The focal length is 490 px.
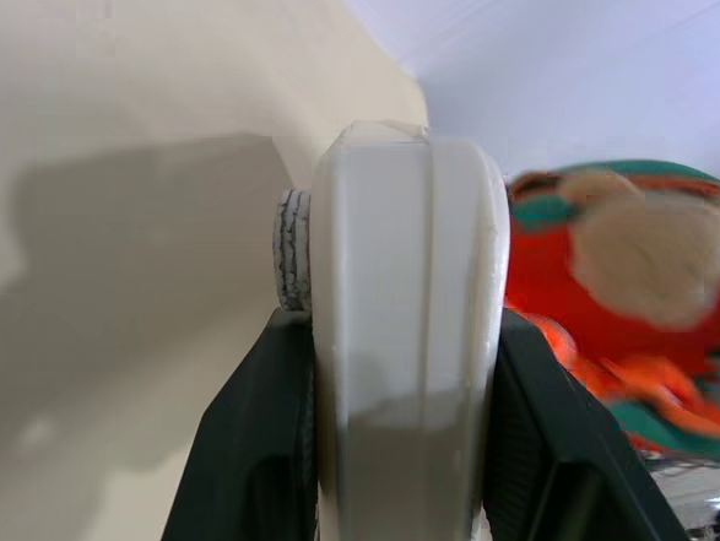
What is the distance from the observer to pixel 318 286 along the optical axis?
0.068 metres

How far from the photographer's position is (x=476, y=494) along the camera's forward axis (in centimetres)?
7.2

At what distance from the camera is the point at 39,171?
122 mm

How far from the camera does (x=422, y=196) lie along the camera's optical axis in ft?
0.217

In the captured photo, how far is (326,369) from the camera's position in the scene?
6.8 centimetres

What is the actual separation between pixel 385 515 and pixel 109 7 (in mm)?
183

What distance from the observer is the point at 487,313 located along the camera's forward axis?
2.58 inches

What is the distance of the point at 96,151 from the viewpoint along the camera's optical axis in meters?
0.140

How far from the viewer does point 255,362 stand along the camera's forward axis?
68 mm

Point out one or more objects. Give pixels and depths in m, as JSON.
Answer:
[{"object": "box", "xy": [405, 347], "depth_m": 0.066}]

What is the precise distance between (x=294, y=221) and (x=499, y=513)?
0.173 feet

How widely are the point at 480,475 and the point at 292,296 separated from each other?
1.56 inches

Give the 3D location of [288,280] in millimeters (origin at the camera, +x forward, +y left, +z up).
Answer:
(77, 11, -2)

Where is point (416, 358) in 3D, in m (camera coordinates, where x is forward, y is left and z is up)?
(0.066, -0.008, -0.012)
